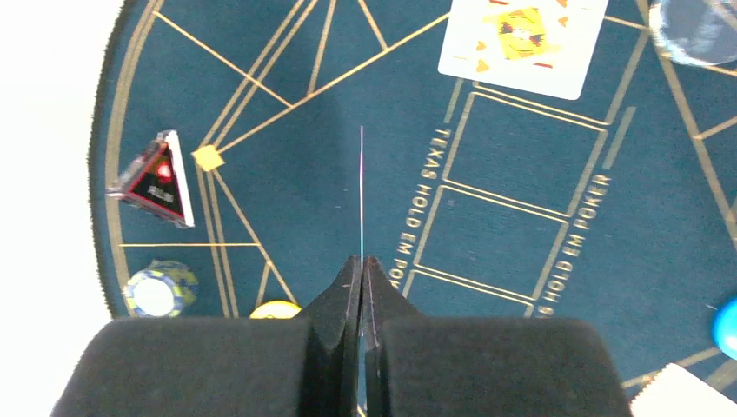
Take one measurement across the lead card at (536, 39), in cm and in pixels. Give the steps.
True size ≈ 9.1 cm
Edges: (449, 21), (593, 51)
Size in the image = sqrt((593 - 449)^2 + (51 - 21)^2) = 147 px
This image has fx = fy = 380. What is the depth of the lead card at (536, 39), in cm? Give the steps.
Depth = focal length * true size / size in the image = 380 * 9.1 / 147 = 23.5 cm
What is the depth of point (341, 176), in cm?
25.7
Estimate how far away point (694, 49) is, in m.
0.219
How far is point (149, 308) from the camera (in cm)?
26.4
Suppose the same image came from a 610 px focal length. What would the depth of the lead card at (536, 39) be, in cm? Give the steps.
Depth = focal length * true size / size in the image = 610 * 9.1 / 147 = 37.8 cm
